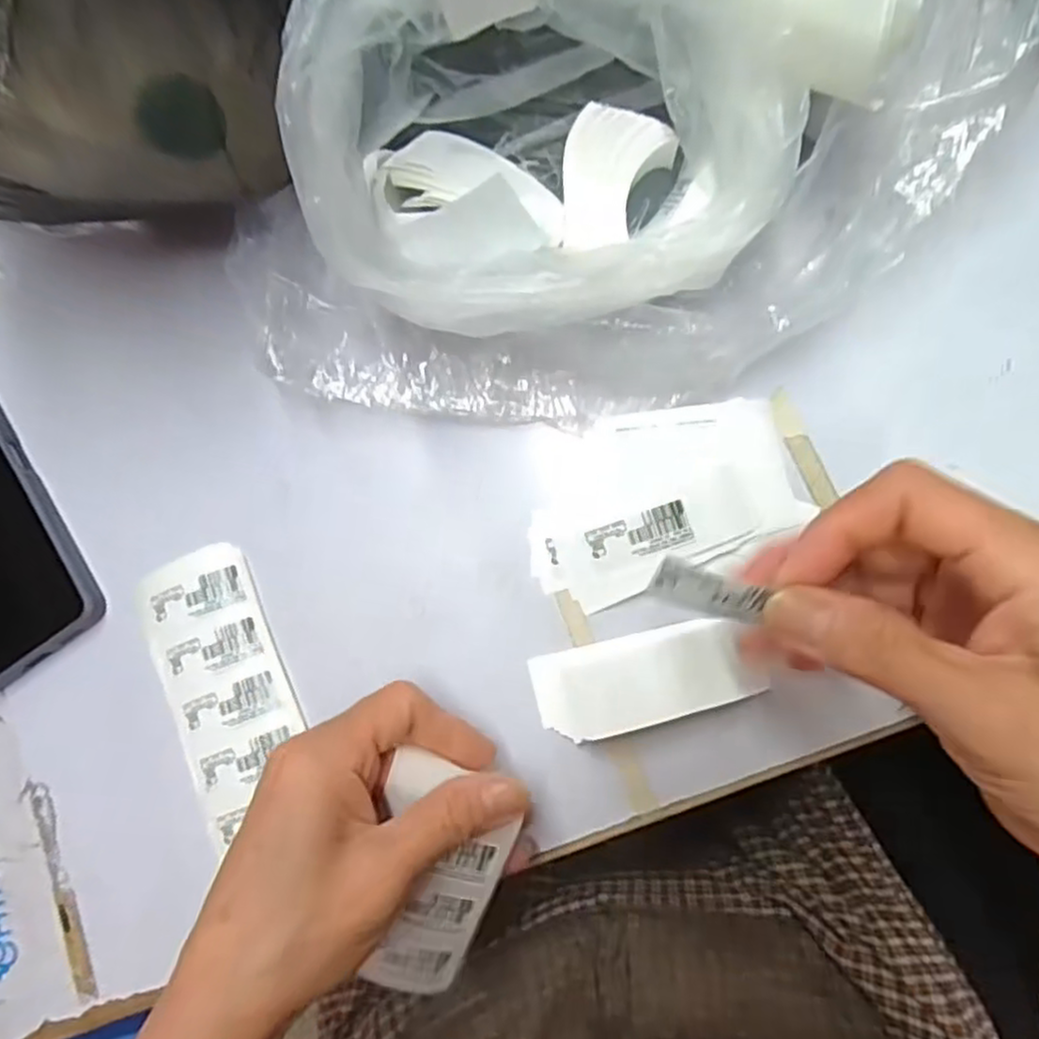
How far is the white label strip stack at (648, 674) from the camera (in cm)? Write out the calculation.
Edges: (542, 725), (761, 671)
Actual size: about 9.3 cm
Apparent size = sqrt((761 - 542)^2 + (725 - 671)^2) = 226 px
Focal length: about 720 px
Depth = focal length * actual size / apparent size = 720 * 9.3 / 226 = 29.6 cm
